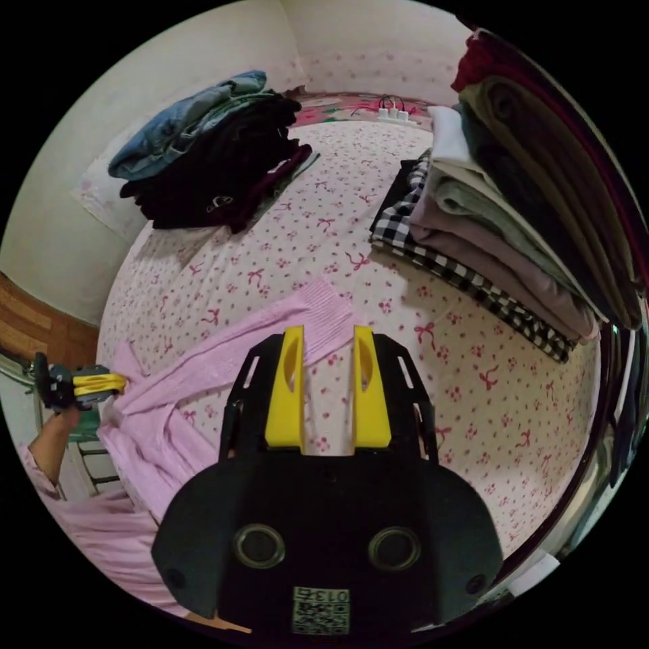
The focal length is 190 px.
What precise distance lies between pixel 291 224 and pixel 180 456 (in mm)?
418

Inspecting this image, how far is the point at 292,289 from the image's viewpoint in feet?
0.83

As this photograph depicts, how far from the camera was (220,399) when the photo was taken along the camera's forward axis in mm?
225

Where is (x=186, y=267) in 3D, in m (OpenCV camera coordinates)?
(-0.277, -0.123, 0.307)

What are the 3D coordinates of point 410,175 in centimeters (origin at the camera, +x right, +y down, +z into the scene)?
(13.5, -24.4, 22.5)

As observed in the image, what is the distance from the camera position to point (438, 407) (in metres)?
0.19

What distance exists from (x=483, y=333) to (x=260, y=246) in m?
0.36

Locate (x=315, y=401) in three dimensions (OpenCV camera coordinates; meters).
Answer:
(-0.012, 0.083, 0.209)

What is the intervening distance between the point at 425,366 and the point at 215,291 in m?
0.32

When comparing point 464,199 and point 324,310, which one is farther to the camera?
point 324,310

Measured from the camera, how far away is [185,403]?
23.0 centimetres

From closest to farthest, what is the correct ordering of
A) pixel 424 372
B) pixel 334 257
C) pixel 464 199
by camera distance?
pixel 464 199 < pixel 424 372 < pixel 334 257

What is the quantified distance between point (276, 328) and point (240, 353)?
0.199 ft

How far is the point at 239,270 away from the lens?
279 millimetres

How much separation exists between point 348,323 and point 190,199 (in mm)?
382

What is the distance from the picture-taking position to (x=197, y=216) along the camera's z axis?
11.95 inches

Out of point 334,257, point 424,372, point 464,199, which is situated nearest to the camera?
point 464,199

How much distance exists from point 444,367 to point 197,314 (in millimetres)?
366

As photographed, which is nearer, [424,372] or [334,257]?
[424,372]

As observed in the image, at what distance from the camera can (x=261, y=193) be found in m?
0.29

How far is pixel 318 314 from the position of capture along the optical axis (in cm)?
23.8

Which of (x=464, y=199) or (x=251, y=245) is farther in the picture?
(x=251, y=245)

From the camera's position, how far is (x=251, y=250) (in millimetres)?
287
